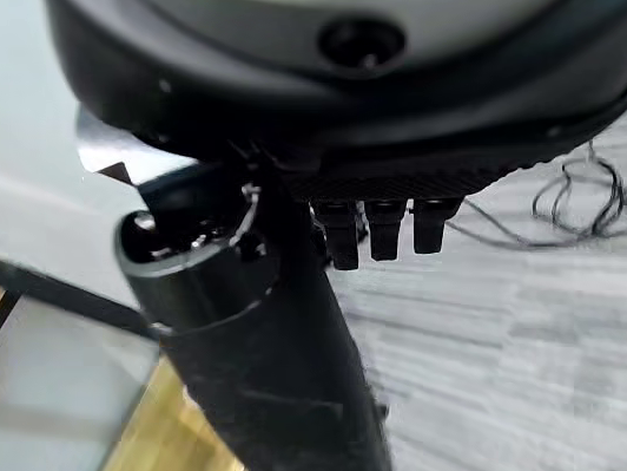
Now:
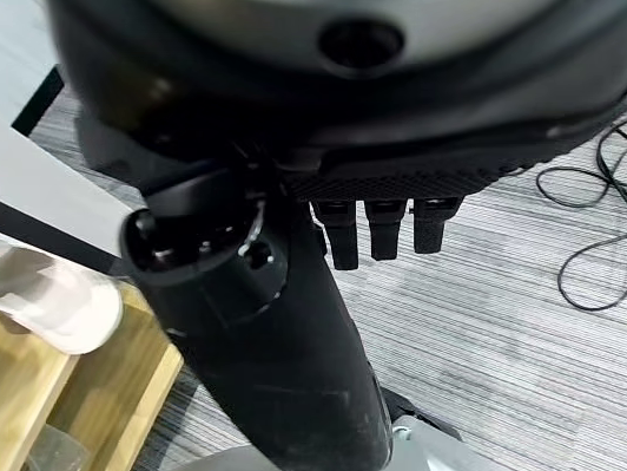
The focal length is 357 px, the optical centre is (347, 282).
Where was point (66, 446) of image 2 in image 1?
out of view
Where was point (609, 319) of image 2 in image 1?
out of view
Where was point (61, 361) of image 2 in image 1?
hidden
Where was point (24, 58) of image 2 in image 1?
hidden
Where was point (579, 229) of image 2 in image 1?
out of view
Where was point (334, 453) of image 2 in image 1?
on the gripper
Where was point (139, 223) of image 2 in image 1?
on the gripper
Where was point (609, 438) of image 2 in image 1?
out of view
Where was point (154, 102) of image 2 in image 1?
on the gripper
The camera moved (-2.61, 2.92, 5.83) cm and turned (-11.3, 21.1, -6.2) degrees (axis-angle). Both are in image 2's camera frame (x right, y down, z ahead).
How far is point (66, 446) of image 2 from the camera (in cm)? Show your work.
Same point in image 1: out of view, so can't triangulate
Estimated depth ≈ 53.8 cm
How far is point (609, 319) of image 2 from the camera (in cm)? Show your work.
Same point in image 1: out of view, so can't triangulate
Estimated depth ≈ 54.3 cm
